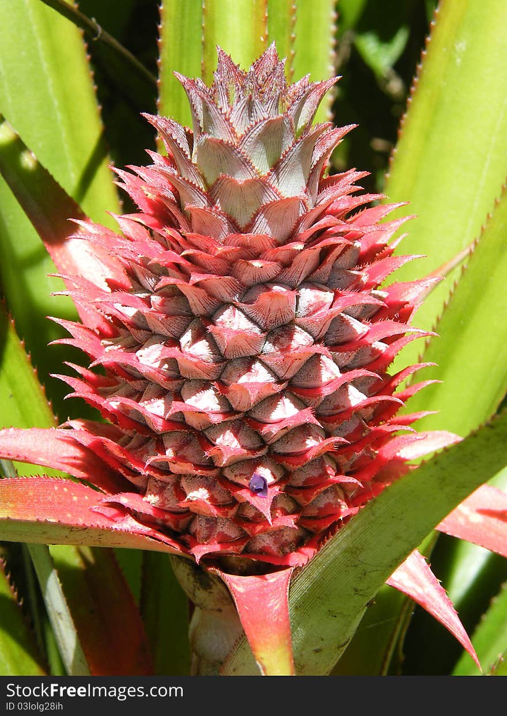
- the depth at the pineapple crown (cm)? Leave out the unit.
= 27.8
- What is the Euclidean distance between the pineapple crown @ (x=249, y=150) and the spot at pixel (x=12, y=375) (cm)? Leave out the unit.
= 11.3
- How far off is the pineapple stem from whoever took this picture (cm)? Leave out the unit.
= 32.5
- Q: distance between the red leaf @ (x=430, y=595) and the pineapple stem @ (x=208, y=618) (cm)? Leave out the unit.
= 7.5
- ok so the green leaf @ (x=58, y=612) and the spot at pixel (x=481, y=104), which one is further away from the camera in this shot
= spot at pixel (x=481, y=104)
